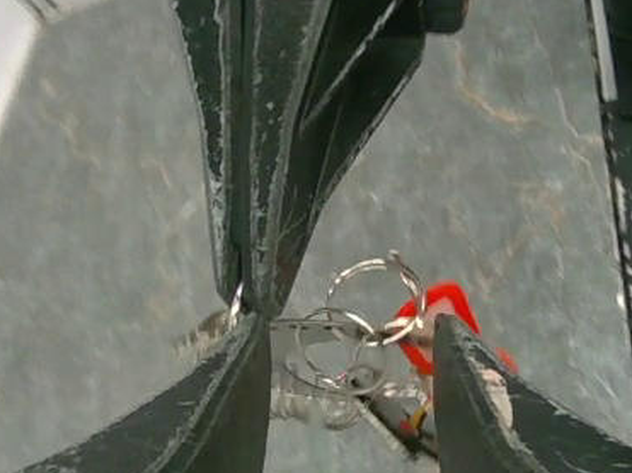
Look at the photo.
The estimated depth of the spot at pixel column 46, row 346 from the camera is 71.4 cm.
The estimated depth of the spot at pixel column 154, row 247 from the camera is 72.0 cm.
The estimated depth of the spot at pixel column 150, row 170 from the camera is 77.8 cm.
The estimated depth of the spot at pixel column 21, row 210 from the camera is 83.6 cm.
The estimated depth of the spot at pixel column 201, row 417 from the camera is 9.5 cm.
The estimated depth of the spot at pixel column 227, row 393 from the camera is 10.5 cm.
